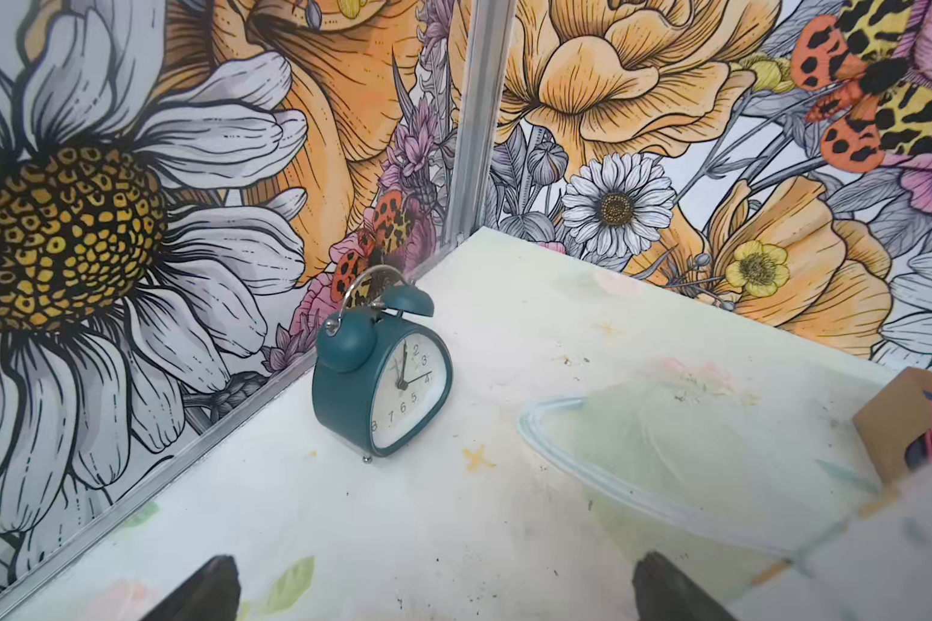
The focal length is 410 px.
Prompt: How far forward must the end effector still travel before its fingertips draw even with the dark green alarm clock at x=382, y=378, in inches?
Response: I'd say 5.9 in.

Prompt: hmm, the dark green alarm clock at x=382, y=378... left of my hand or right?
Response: Pretty sure it's left.

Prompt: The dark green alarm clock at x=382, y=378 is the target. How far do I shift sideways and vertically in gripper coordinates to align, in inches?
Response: It's 1.4 in to the left and 1.4 in down.

